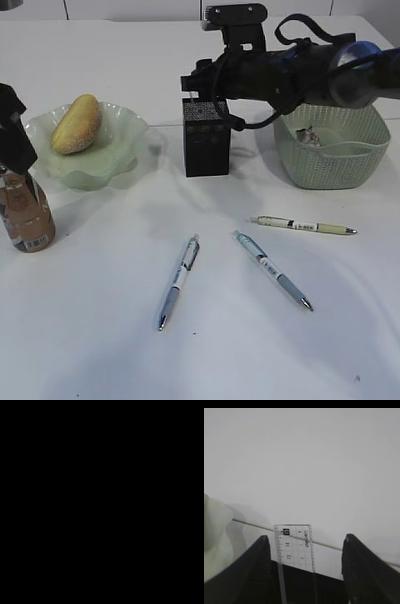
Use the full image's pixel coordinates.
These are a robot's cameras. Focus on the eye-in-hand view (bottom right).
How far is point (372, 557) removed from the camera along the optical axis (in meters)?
0.090

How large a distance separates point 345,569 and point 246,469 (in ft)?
1.253

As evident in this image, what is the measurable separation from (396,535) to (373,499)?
7.6 cm

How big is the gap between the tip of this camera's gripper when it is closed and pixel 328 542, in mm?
180

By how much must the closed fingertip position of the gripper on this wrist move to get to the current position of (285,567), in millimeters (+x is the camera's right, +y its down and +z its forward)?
(-15, 29, 46)

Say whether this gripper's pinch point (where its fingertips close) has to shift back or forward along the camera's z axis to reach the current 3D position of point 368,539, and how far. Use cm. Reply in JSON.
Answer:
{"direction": "forward", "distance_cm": 16.9}

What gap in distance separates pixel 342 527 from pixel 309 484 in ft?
0.390

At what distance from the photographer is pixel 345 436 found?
1.667ft

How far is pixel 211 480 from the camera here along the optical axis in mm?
430

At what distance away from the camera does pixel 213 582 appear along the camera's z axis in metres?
0.074

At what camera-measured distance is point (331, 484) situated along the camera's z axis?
38.2cm

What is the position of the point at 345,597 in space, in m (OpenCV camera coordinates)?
(0.031, 0.065, 0.145)

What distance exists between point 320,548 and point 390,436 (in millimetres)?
360

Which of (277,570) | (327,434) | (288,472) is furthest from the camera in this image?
(327,434)

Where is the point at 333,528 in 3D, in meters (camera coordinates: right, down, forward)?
(0.049, 0.035, 0.311)

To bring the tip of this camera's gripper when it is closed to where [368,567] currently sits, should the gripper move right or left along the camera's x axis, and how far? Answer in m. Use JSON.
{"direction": "right", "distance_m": 0.025}

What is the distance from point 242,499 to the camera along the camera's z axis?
380 millimetres

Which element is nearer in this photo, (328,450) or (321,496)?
(321,496)

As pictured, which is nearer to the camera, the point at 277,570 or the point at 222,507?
the point at 277,570

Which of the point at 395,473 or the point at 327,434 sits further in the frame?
the point at 327,434

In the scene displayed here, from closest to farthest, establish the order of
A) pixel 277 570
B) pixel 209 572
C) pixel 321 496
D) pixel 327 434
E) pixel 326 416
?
pixel 277 570 → pixel 209 572 → pixel 321 496 → pixel 327 434 → pixel 326 416

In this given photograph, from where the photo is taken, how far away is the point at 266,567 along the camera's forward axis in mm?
109

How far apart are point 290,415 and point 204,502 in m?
0.448

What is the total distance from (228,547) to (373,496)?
0.246 m

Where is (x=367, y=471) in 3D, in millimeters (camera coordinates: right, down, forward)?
(131, -69, 399)

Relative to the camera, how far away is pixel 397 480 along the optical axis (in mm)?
371

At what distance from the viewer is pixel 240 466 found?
1.494 feet
